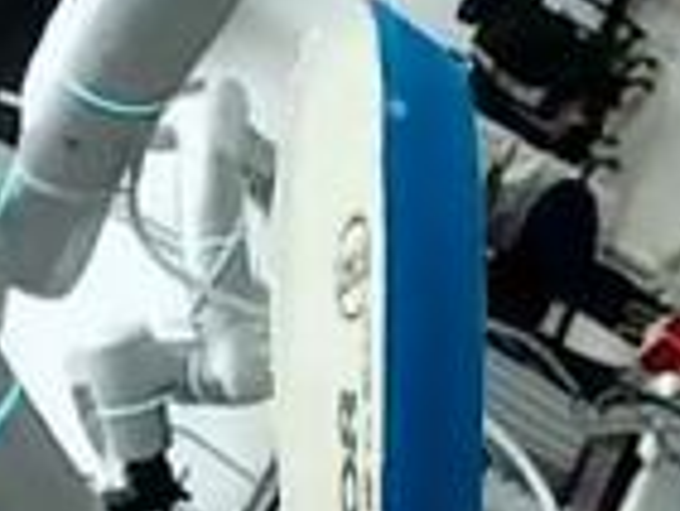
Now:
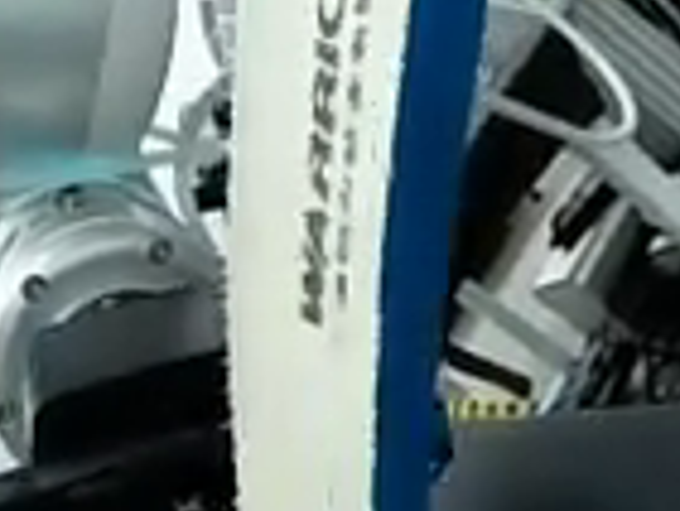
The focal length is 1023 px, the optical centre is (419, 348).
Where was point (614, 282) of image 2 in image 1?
out of view
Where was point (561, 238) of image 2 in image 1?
out of view
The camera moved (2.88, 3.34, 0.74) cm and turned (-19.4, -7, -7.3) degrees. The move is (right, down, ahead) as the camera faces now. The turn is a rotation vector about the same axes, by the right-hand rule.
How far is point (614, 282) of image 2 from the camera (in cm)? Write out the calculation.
Same point in image 1: out of view, so can't triangulate
Estimated depth: about 216.1 cm
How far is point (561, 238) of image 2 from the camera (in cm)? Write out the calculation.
Same point in image 1: out of view, so can't triangulate
Estimated depth: about 231.1 cm
